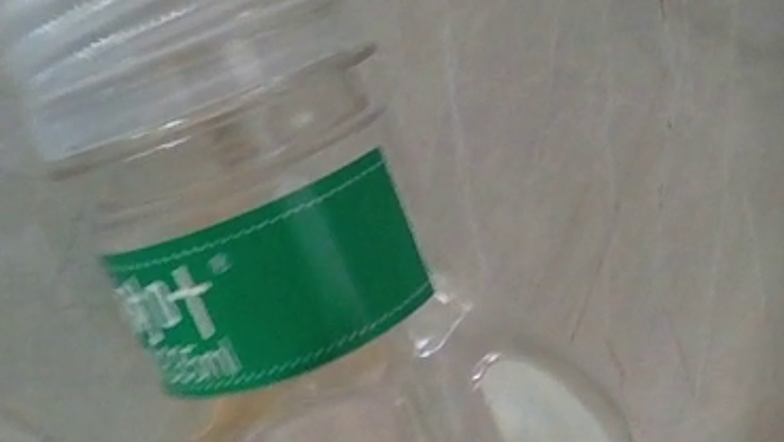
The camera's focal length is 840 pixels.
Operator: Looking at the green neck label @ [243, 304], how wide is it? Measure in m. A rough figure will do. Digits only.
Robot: 0.02
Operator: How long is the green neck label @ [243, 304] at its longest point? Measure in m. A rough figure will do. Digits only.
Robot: 0.03
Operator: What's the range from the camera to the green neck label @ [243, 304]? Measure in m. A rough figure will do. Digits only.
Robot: 0.09
